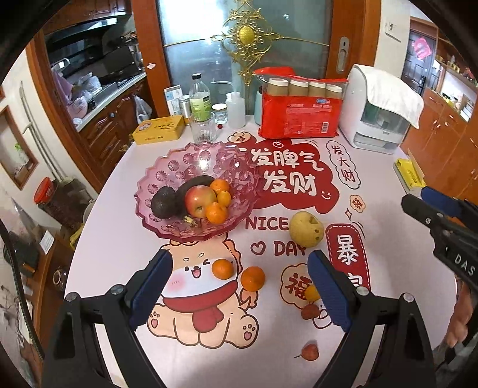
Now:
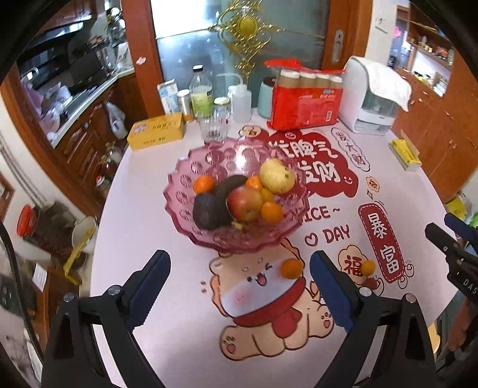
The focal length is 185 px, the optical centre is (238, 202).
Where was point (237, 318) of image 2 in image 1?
[166, 299]
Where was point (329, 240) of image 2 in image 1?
[277, 253]
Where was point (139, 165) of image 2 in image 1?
[137, 158]
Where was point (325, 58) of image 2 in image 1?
[329, 67]
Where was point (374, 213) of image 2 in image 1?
[347, 235]
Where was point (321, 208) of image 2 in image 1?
[281, 219]
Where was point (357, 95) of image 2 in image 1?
[356, 106]
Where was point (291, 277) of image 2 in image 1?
[222, 278]
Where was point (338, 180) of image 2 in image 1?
[314, 193]
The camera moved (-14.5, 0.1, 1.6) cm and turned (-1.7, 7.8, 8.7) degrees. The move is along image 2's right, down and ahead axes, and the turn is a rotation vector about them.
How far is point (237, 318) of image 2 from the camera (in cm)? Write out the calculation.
In image 1: (166, 299)
Lens distortion: too large to triangulate
Estimated depth ~ 26.7 cm
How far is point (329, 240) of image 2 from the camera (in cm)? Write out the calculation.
In image 1: (277, 253)
Lens distortion: too large to triangulate
Estimated depth ~ 34.3 cm
